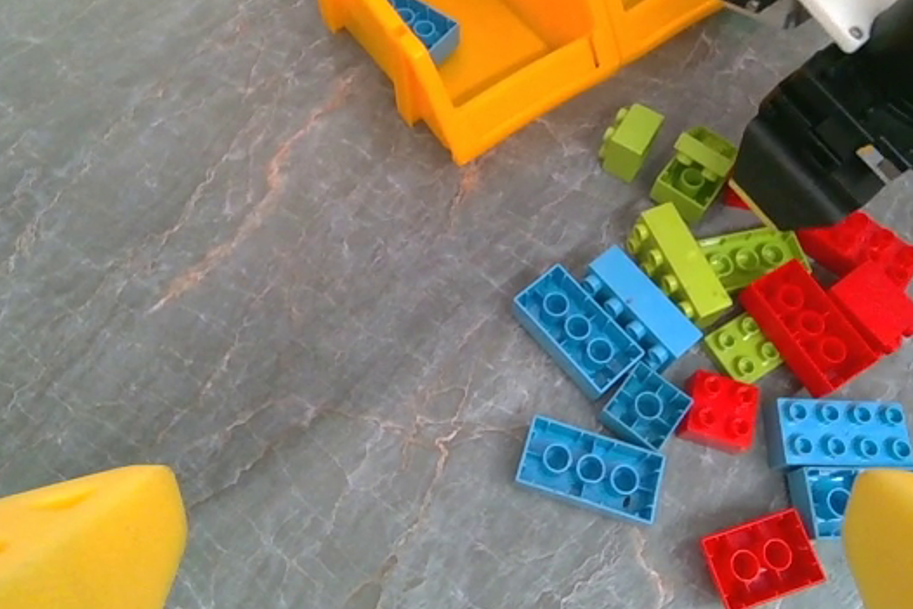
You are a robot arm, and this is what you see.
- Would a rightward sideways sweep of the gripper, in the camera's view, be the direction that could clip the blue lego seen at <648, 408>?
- Yes.
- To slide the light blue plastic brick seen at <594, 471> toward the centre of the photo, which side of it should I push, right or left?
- Right.
